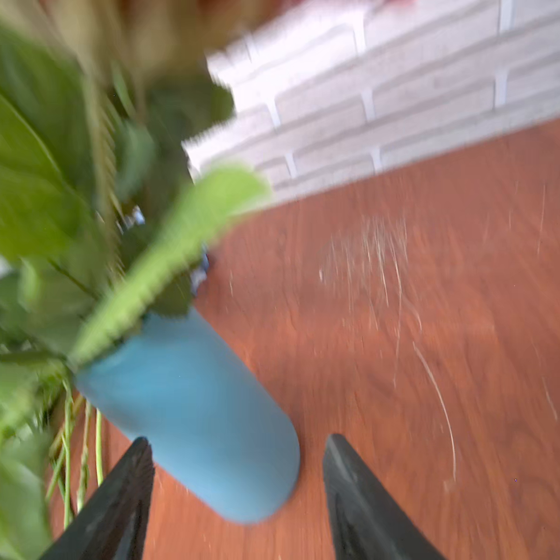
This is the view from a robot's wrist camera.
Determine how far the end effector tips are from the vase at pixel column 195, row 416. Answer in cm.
10.0

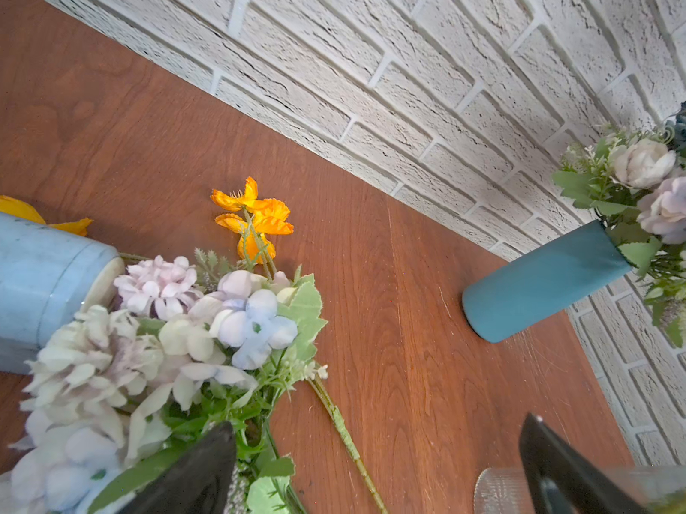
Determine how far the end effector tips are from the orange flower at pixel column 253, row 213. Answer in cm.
26.3

